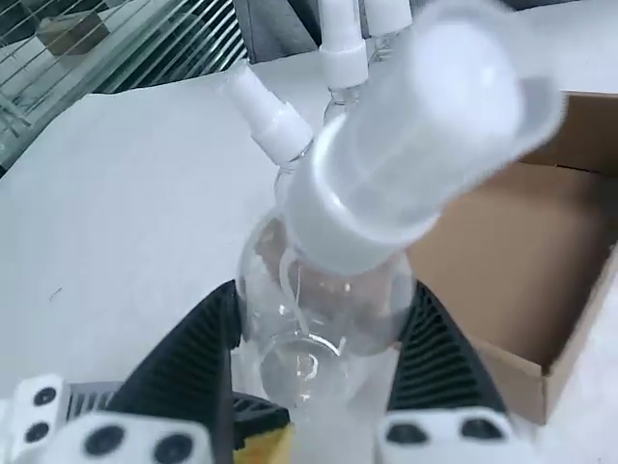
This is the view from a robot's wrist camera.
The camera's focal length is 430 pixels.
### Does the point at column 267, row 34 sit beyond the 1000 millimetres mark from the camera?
No

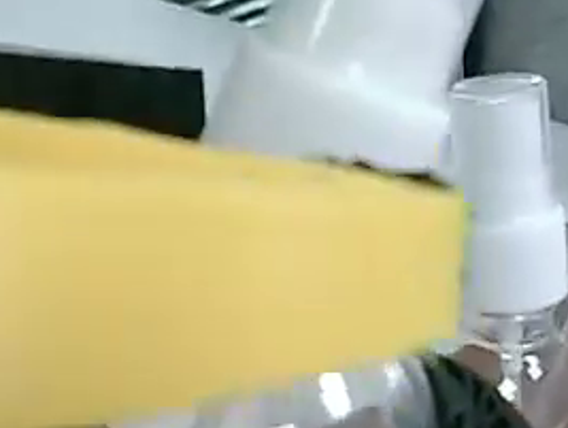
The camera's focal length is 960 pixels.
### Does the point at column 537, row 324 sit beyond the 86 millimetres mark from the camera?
Yes

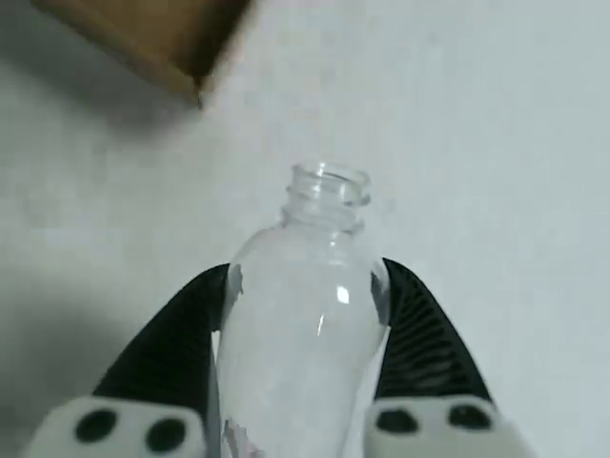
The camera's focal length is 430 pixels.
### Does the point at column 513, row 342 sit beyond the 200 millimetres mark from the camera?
Yes

